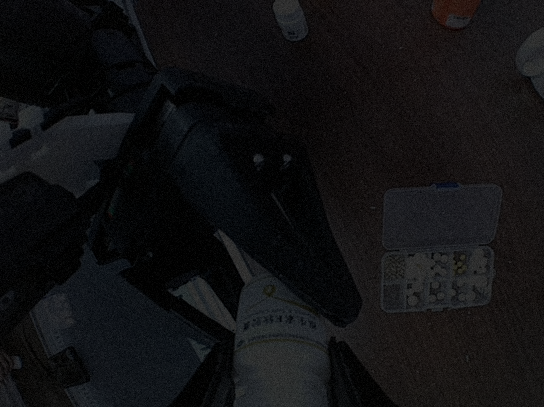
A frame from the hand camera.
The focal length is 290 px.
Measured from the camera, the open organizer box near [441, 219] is 27.4 centimetres away.
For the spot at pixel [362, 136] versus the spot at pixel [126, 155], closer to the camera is the spot at pixel [126, 155].
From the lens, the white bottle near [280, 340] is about 7.7 centimetres away.
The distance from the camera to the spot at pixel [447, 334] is 26.6 centimetres.
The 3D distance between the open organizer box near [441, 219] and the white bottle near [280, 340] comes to 26.5 centimetres.
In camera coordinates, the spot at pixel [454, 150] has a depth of 27.2 centimetres.
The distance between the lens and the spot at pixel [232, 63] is 34.4 centimetres.
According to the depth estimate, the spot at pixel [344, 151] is 30.5 centimetres from the camera.
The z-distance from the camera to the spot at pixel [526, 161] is 24.6 centimetres.
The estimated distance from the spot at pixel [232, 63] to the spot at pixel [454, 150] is 29.3 centimetres.
